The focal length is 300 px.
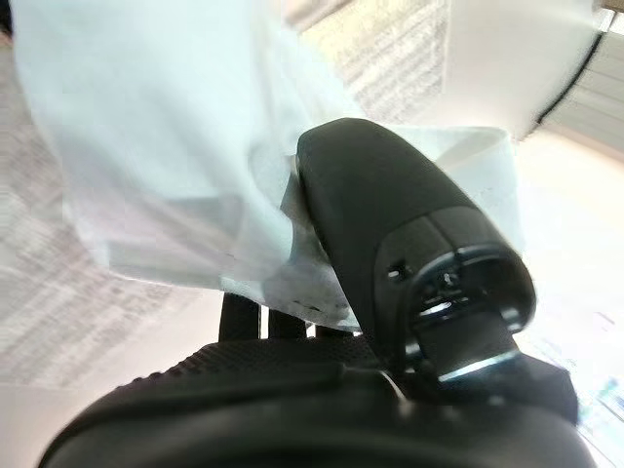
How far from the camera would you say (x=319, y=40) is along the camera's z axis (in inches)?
37.16

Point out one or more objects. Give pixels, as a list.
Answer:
- pale cloth [157, 146]

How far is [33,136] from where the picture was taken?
2.165ft

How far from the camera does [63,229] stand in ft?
2.738

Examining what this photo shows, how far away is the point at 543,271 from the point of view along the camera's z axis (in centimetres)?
187.4

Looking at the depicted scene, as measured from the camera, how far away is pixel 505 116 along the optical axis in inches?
81.56
